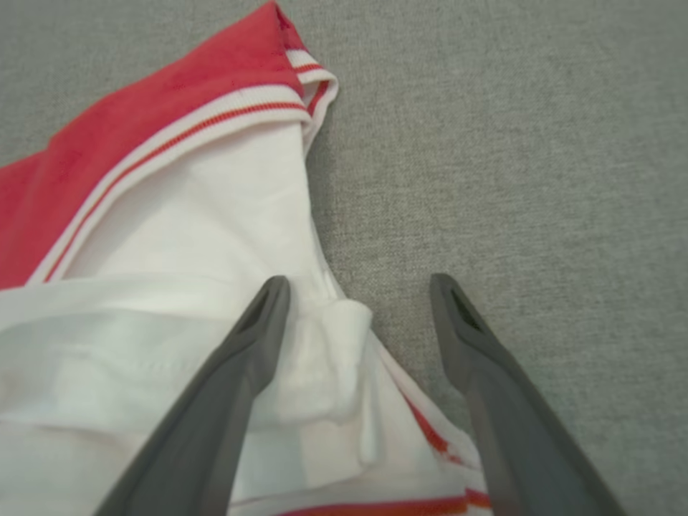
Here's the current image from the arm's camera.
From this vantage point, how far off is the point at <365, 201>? roughly 119 millimeters
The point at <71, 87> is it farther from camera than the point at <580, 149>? yes
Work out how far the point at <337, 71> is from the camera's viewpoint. roughly 137 millimeters
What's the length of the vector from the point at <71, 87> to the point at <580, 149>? roughly 212 millimeters
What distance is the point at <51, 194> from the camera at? roughly 122 millimeters
